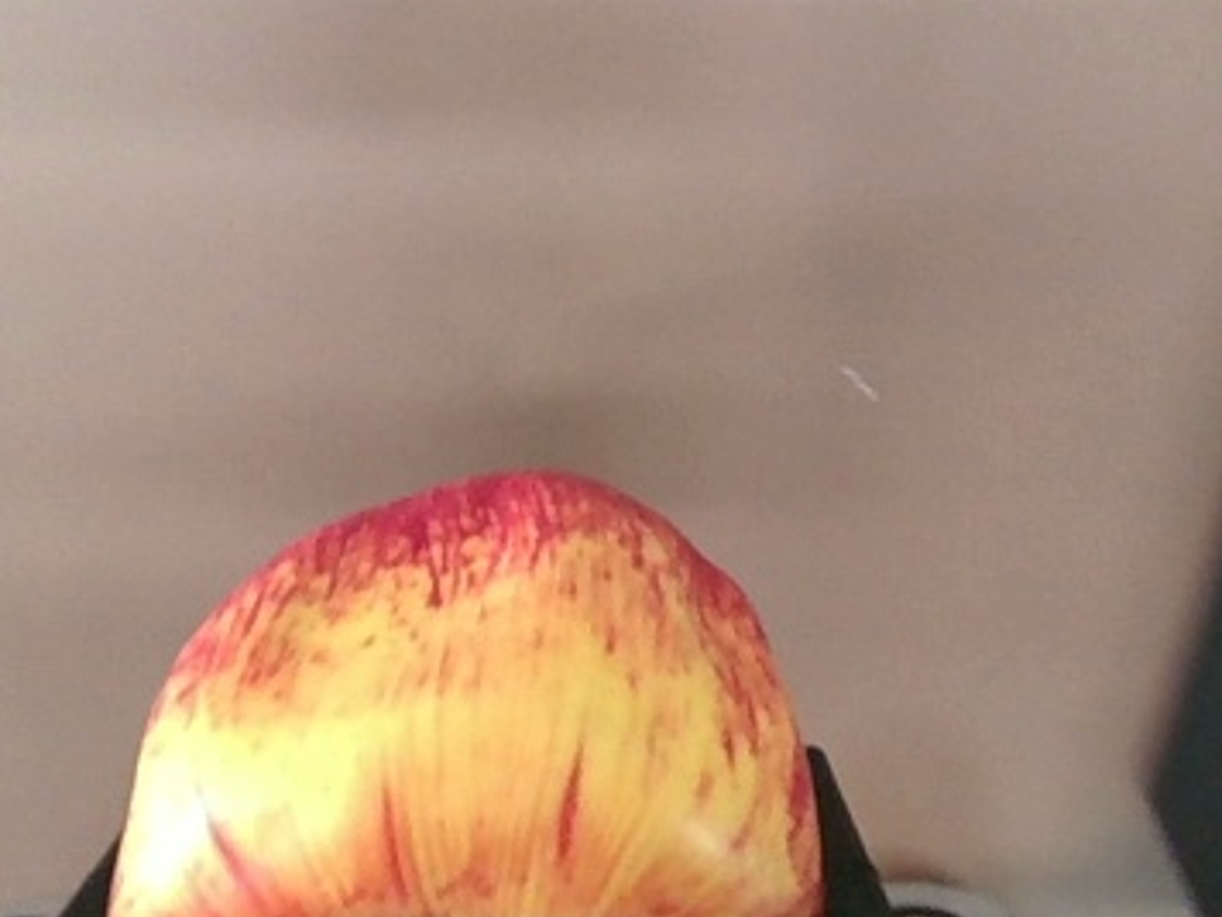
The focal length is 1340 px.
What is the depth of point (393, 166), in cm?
29.1
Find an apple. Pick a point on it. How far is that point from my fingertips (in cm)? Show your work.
Where the fingertips would meet: at (503, 810), depth ≈ 16.4 cm
Apple: at (475, 832), depth ≈ 10.5 cm
Ahead = object depth - fingertip depth = 10.5 - 16.4 = -5.9 cm
Right of the fingertips ≈ 0.1 cm
Down from the fingertips ≈ -2.1 cm
Straight-line distance = sqrt(ahead^2 + right^2 + down^2) = sqrt((-5.9)^2 + 0.1^2 + (-2.1)^2) = 6.3 cm
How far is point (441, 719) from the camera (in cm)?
11.0
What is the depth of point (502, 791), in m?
0.11
